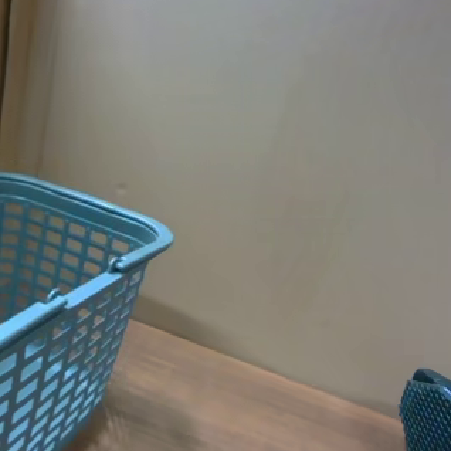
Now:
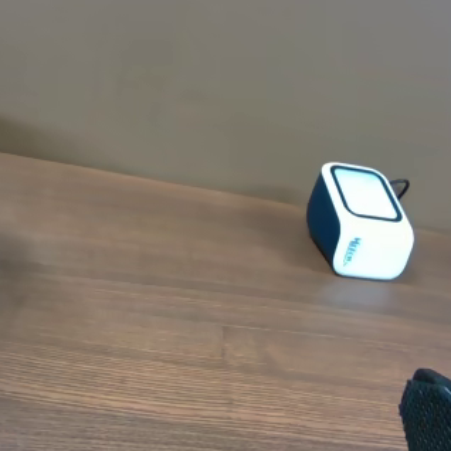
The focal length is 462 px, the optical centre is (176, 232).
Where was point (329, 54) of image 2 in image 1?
[433, 313]
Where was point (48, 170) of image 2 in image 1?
[211, 358]
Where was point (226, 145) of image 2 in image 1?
[345, 363]
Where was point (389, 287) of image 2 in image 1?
out of view
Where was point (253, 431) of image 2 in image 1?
out of view
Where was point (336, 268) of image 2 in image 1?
out of view
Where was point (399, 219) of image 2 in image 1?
out of view
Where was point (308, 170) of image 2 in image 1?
hidden
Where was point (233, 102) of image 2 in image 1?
[353, 334]
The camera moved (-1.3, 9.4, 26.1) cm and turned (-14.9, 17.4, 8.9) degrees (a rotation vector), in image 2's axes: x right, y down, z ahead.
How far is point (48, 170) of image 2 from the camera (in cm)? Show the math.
Match in image 1: (211, 358)
Lens distortion: small
Without the rotation = (211, 358) rotated by (14.9, -17.4, -8.9) degrees = (80, 240)
Disparity in y = 240 - 170 = 70 px
Pixels from centre = 240 - 232 = 8 px
Depth = (focal length * move down - pixels from centre * move ahead) / disparity = (462 * 9.4 - 8 * 26.1) / 70 = (4342.8 - 208.8) / 70 = 4134 / 70 = 59.1 cm
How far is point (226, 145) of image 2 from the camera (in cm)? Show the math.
Match in image 1: (345, 363)
Lens distortion: small
Without the rotation = (345, 363) rotated by (14.9, -17.4, -8.9) degrees = (202, 220)
Disparity in y = 220 - 145 = 75 px
Pixels from centre = 220 - 232 = -12 px
Depth = (focal length * move down - pixels from centre * move ahead) / disparity = (462 * 9.4 - (-12) * 26.1) / 75 = (4342.8 - (-313.2)) / 75 = 4656 / 75 = 62.1 cm
